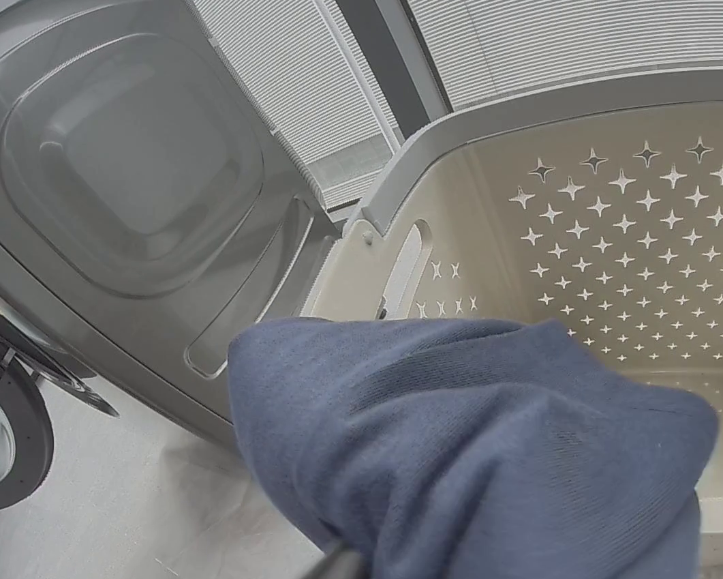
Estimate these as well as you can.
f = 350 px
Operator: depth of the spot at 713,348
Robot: 271 mm
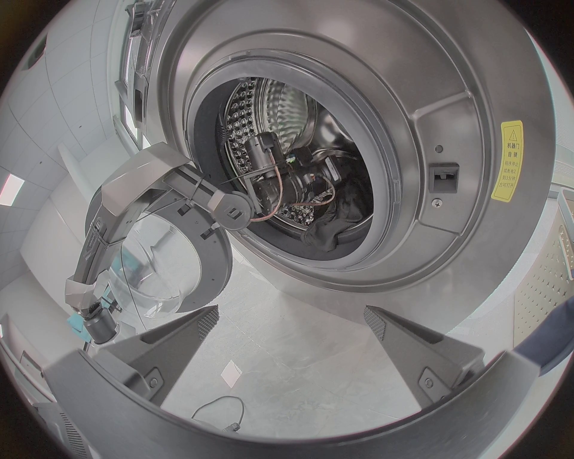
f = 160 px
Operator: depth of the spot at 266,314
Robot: 588 mm
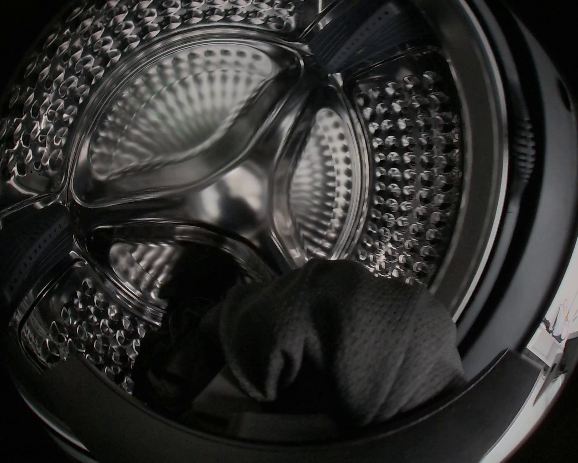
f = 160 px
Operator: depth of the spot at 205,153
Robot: 151 mm
